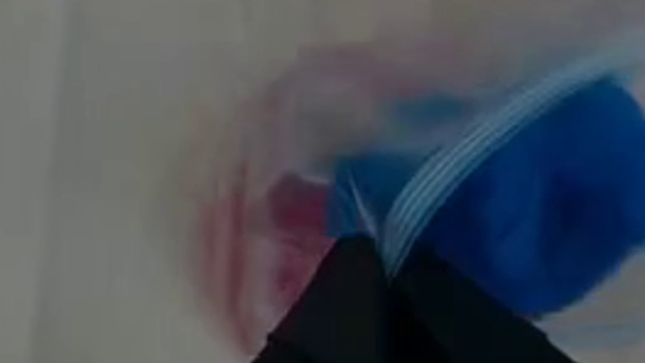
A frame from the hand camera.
Find the distance between pixel 155,64 and the camera. I need it in cm. Number only.
26.9

Estimate the real-world distance between pixel 96,342 and pixel 155,64. I need it in cm. Number only.
9.7

Pixel 116,359 — depth (cm)? Number only.
27.5

Please report the distance between the lens and pixel 64,224. I need it in cm. Number only.
27.3

What's the camera's distance to pixel 25,42 (cm)? Number only.
27.2

